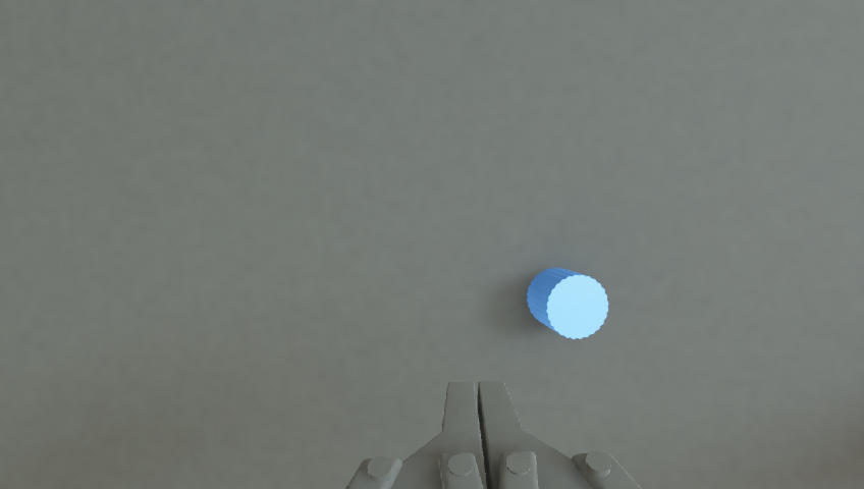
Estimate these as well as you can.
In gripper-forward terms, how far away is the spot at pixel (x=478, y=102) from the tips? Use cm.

14.5

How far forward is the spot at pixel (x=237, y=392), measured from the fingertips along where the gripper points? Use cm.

8.0

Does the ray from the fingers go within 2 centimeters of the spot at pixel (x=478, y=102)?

No

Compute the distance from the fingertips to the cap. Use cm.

10.6

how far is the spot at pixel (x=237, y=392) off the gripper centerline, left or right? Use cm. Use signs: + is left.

9.7

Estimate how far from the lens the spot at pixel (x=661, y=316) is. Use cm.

24.8

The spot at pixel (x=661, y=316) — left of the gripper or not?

No

